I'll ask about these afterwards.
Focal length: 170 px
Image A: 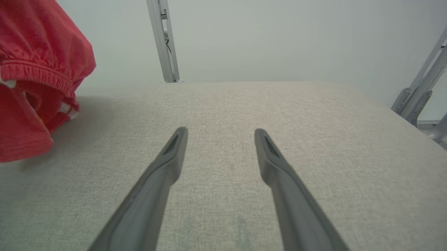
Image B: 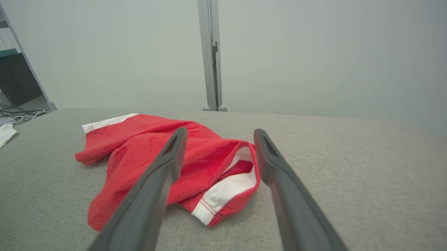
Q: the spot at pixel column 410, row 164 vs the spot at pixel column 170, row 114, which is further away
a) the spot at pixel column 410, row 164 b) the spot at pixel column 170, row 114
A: b
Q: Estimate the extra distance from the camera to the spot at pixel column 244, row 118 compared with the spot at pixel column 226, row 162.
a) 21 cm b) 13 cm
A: a
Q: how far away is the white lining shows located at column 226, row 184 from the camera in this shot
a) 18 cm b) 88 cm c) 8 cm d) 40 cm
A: a
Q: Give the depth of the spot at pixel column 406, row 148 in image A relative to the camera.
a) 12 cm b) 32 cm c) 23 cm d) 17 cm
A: c
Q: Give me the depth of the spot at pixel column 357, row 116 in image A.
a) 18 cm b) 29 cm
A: b
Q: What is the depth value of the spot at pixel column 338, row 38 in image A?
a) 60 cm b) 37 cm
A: a
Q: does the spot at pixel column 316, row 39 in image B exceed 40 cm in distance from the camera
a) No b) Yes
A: b
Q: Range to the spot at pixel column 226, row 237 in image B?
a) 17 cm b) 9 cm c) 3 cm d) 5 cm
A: a
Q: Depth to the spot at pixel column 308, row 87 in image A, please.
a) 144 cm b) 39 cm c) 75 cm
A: b
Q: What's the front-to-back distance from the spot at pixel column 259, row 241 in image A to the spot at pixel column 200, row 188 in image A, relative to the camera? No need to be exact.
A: 4 cm
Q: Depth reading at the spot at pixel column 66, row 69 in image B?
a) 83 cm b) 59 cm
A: a
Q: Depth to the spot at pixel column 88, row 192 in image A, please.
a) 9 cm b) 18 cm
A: b
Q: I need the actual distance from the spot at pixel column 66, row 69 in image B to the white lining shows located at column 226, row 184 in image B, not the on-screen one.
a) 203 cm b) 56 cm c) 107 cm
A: c
